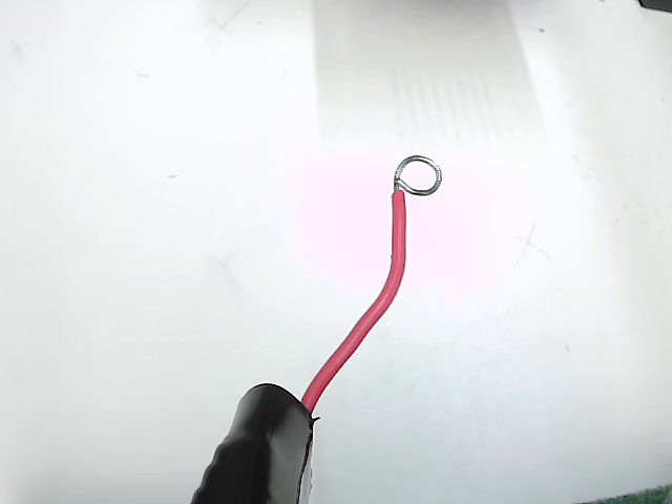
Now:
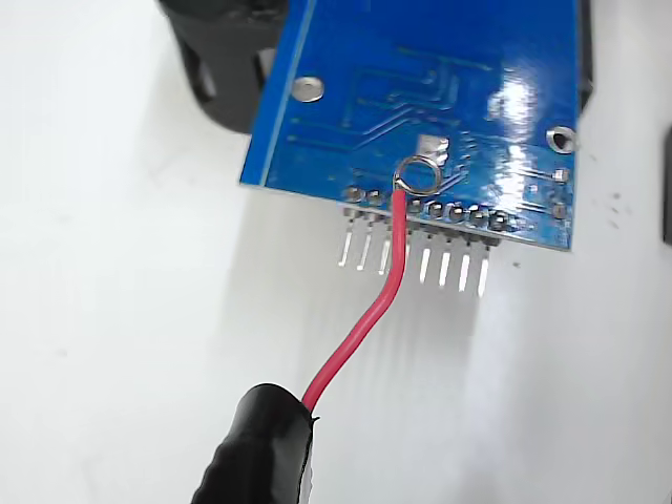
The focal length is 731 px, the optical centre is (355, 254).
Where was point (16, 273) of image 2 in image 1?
[90, 130]
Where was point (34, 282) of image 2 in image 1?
[111, 131]
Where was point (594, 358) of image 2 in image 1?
[617, 82]
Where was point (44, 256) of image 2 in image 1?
[118, 109]
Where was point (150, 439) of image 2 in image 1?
[265, 219]
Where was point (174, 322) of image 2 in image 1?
[263, 121]
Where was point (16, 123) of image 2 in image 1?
[60, 28]
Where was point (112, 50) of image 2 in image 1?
out of view
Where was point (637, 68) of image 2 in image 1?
out of view
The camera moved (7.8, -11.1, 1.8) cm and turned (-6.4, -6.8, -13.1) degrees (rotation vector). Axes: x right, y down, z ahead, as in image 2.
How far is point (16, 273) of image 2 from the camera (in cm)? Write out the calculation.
Match in image 1: (90, 130)
Lens distortion: too large to triangulate
Depth by eye ~ 26.2 cm
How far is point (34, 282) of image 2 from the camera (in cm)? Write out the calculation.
Match in image 1: (111, 131)
Lens distortion: too large to triangulate
Depth by eye ~ 26.1 cm
